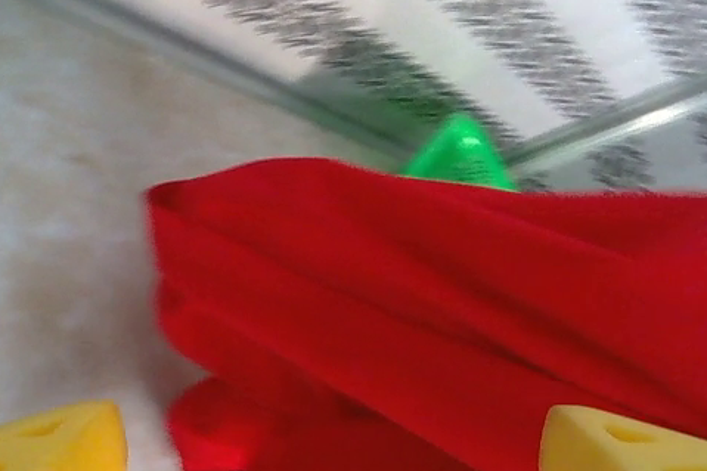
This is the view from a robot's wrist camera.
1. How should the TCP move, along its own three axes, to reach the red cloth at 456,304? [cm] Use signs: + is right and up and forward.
[4.2, -4.0, 9.5]
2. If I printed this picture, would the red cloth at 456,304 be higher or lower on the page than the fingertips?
higher
